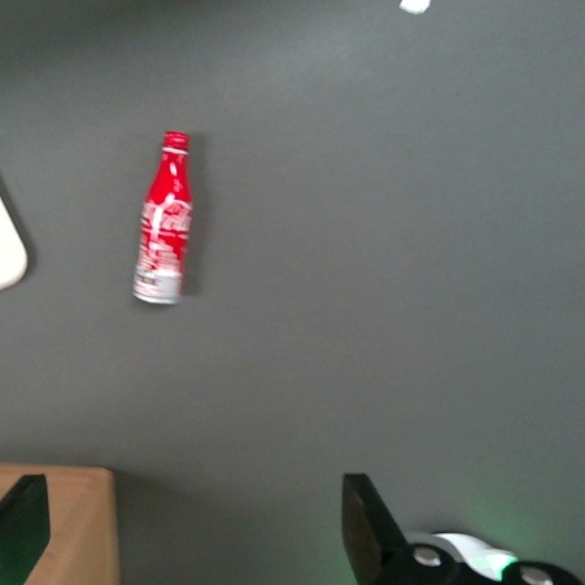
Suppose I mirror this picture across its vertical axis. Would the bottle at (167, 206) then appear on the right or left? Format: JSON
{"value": "right"}
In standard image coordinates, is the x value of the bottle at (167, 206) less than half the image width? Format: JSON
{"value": "yes"}
